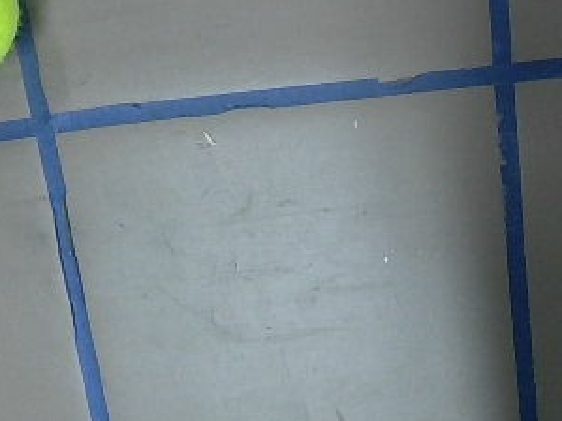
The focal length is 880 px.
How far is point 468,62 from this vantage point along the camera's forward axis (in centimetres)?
44.0

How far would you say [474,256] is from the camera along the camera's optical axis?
18.16 inches

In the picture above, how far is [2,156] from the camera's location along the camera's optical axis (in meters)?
0.486

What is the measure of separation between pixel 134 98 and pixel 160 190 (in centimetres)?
4.9

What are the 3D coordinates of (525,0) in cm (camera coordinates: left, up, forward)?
(-12.1, 10.4, 43.0)

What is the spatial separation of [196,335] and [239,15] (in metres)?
0.174

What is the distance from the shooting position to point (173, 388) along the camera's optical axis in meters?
0.502

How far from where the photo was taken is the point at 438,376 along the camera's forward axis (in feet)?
1.571

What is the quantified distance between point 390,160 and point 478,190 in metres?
0.049

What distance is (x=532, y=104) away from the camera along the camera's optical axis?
0.440 meters

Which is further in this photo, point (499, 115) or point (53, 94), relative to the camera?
point (53, 94)

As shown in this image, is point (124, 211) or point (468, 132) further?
point (124, 211)

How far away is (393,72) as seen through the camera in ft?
1.465

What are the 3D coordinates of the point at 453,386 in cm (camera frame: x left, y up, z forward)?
(-9.6, -9.8, 47.9)

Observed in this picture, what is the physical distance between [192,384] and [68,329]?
7.4 cm

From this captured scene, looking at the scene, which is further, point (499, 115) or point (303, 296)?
point (303, 296)

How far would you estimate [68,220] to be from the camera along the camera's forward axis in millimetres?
489

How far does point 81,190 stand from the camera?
48.4cm

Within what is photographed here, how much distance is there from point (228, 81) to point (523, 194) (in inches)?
6.44

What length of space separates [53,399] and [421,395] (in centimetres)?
20.8

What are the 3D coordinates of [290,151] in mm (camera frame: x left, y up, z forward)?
(-5, 31, 463)
